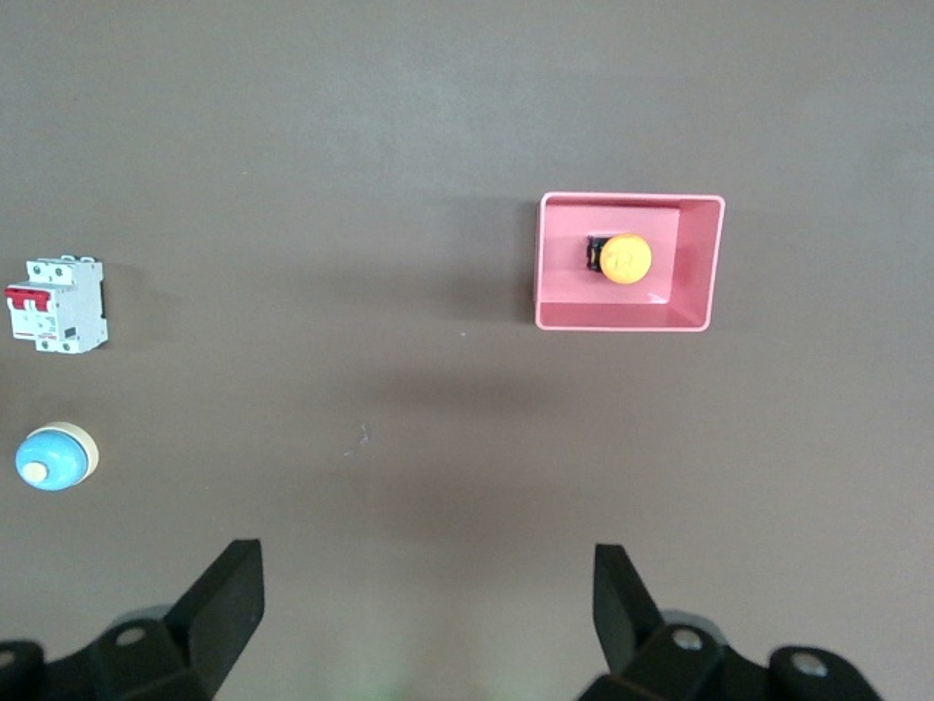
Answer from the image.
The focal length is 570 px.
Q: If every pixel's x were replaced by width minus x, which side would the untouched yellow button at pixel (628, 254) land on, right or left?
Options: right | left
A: left
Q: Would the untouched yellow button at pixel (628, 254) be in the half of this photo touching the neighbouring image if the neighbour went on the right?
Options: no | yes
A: yes
